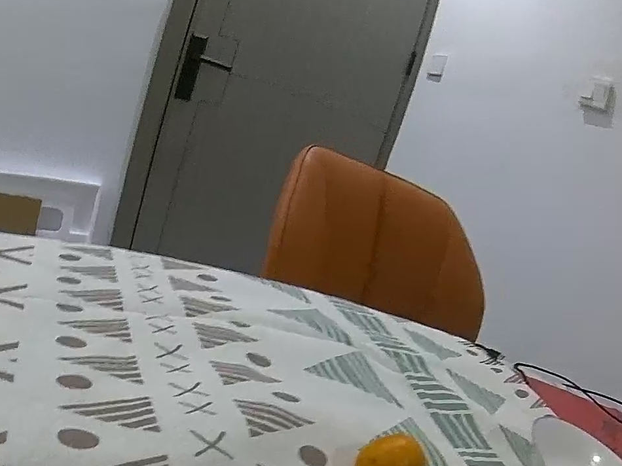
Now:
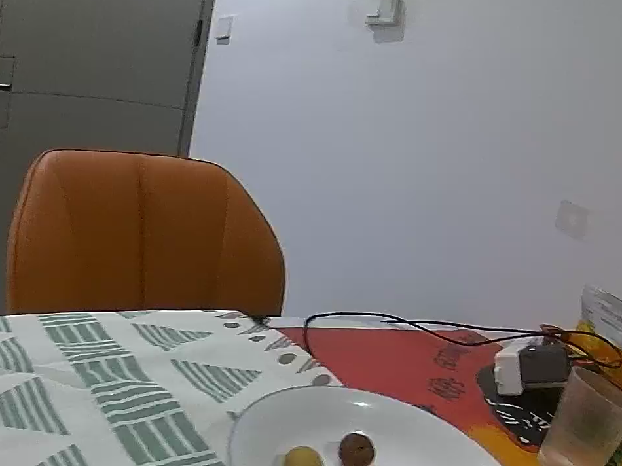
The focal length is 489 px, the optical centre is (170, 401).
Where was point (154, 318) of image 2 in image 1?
[414, 328]
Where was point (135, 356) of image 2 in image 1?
[423, 357]
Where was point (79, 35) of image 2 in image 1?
[302, 36]
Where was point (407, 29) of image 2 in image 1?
[615, 119]
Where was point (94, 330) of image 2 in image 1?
[377, 323]
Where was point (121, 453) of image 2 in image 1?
[441, 434]
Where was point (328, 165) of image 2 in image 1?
[521, 225]
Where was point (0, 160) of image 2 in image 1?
[207, 135]
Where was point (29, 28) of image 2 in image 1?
[256, 17]
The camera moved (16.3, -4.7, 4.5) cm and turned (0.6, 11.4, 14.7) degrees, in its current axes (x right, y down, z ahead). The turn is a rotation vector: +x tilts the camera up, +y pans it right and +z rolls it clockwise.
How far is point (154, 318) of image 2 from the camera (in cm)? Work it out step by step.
Same point in image 1: (414, 328)
Lens distortion: too large to triangulate
Estimated depth: about 49.6 cm
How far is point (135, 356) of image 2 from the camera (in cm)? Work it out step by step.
Same point in image 1: (423, 357)
Lens distortion: too large to triangulate
Estimated depth: about 40.7 cm
